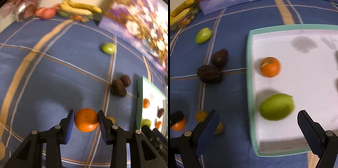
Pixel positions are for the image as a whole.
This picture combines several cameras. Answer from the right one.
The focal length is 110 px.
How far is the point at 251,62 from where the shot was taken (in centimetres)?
18.9

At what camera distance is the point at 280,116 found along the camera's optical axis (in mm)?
137

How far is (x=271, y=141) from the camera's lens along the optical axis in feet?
0.503

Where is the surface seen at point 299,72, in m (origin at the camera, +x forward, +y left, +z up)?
(0.183, -0.082, 0.020)

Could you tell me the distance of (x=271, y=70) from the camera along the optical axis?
169mm

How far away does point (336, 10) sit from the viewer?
0.769ft

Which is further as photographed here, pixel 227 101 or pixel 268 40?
pixel 268 40

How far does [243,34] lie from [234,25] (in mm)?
56

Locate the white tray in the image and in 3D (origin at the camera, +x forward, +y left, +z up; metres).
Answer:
(311, 70), at (0.180, -0.107, 0.025)

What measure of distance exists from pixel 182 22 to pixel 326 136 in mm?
569

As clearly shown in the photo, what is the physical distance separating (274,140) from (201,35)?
29.9 centimetres

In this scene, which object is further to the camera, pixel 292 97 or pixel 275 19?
pixel 275 19

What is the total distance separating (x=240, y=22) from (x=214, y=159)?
0.336 m

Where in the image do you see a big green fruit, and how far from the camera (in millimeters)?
[276,106], 138 millimeters

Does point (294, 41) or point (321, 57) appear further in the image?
point (294, 41)

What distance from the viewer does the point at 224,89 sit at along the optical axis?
204mm

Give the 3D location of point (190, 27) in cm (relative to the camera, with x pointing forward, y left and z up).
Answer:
(33.8, 25.9, 22.6)

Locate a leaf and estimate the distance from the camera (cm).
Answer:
[264, 64], 17.0 cm

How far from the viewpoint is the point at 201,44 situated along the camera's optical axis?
0.894ft

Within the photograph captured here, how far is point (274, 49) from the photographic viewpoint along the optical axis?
0.212 meters
